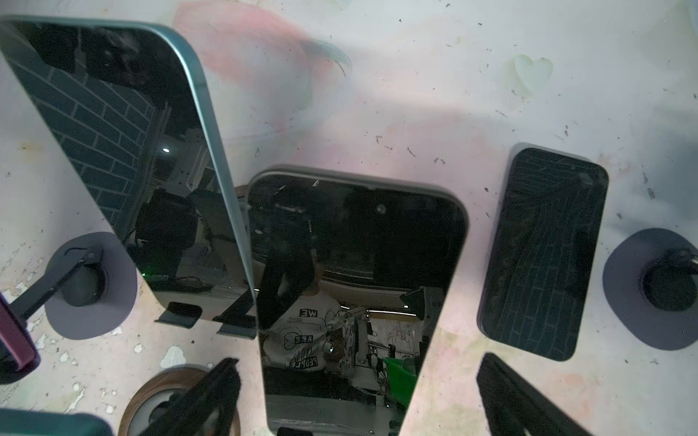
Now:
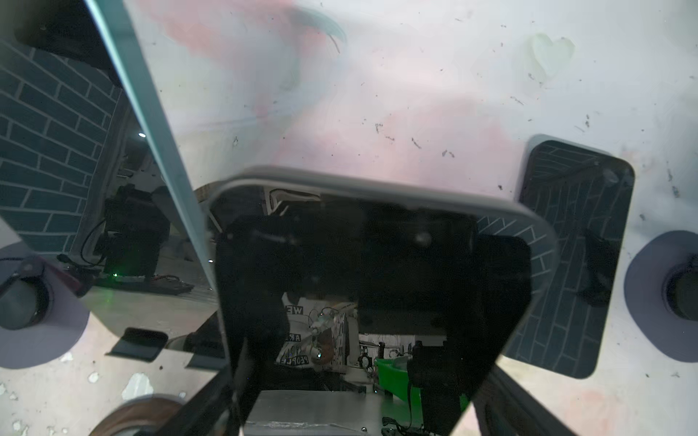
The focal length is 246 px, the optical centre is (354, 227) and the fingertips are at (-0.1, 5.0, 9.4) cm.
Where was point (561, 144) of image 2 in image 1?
[541, 151]
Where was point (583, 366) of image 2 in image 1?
[563, 350]
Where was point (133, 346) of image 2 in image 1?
[176, 316]
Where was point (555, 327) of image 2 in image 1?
[537, 314]
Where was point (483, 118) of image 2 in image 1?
[470, 130]
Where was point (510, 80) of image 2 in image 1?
[495, 96]
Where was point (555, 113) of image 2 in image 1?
[536, 124]
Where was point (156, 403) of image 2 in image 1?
[188, 371]
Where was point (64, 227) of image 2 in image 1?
[117, 222]
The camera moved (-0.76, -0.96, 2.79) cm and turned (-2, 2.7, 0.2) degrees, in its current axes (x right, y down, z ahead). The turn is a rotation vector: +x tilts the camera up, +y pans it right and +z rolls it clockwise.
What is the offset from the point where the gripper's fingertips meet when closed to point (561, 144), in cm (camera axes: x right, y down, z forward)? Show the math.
Same point in image 1: (541, 151)
Lens distortion: small
With the camera's turn undone = (541, 151) rotated by (2, -2.7, -0.2) degrees = (525, 144)
Parallax in x = 525 - 561 = -36 px
Pixels from centre = 525 - 354 = 171 px
Depth = (focal length × move right - pixels from centre × move ahead) / parallax = (246 × (-0.76) - 171 × 2.79) / (-36) = (-186.96 - 477.09) / (-36) = -664.05 / (-36) = 18.4 cm
Right of the camera ≈ 15.5 cm
Down from the camera ≈ -5.9 cm
From the fingertips = (right, down, depth) - fingertips = (15.5, -5.9, 18.4) - (-0.1, 5.0, 9.4) = (15.6, -10.9, 9.0) cm
Is that point where the fingertips would close? no
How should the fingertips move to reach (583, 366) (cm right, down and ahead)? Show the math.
Same point in image 1: (563, 350)
Lens distortion: small
With the camera's turn undone = (563, 350) rotated by (2, -2.7, -0.2) degrees = (541, 334)
Parallax in x = 541 - 583 = -42 px
Pixels from centre = 541 - 354 = 187 px
Depth = (focal length × move right - pixels from centre × move ahead) / parallax = (246 × (-0.76) - 187 × 2.79) / (-42) = (-186.96 - 521.73) / (-42) = -708.69 / (-42) = 16.9 cm
Right of the camera ≈ 15.8 cm
Down from the camera ≈ 8.9 cm
From the fingertips = (right, down, depth) - fingertips = (15.8, 8.9, 16.9) - (-0.1, 5.0, 9.4) = (15.9, 3.9, 7.5) cm
Is that point where the fingertips would close? no
